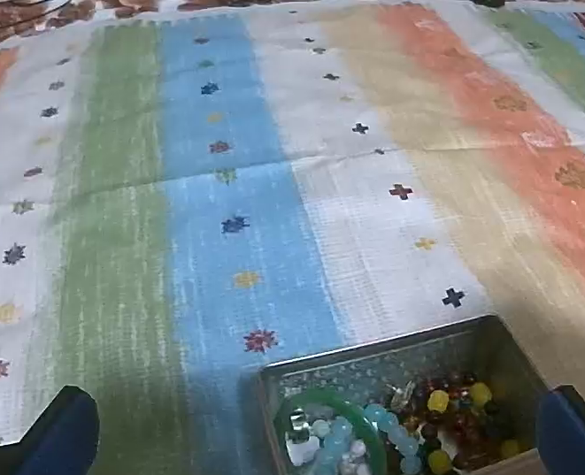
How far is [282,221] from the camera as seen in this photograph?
43.9cm

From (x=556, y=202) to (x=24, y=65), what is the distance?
67.2 cm

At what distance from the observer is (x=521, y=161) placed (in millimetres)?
503

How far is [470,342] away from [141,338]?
0.693 feet

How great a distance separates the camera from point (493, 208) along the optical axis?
45.0 cm

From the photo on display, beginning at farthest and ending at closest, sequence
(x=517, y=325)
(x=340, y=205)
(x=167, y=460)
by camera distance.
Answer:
(x=340, y=205) → (x=517, y=325) → (x=167, y=460)

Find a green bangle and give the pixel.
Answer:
(368, 420)

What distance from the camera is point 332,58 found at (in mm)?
652

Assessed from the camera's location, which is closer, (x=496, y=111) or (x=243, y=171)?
(x=243, y=171)

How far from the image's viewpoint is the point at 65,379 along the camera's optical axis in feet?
1.063

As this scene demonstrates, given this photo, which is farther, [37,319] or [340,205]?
[340,205]

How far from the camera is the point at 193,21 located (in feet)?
2.433

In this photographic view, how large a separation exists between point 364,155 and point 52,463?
441 millimetres

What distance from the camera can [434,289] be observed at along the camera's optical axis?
387mm

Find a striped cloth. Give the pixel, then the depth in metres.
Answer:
[219,208], 0.452 metres

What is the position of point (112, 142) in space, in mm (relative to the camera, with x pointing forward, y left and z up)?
(523, 181, 95)

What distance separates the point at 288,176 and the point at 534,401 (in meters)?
0.291

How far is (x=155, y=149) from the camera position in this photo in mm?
516

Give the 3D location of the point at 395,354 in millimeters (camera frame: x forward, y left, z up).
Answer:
(288, -56, -63)
